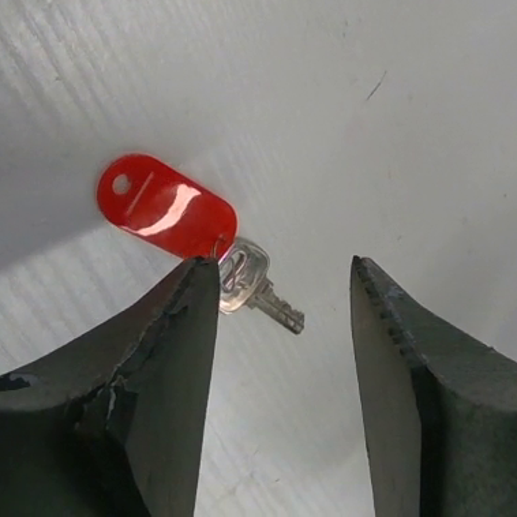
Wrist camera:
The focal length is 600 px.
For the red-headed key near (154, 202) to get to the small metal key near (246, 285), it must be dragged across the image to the right.
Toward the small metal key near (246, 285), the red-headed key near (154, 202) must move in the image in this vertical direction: down.
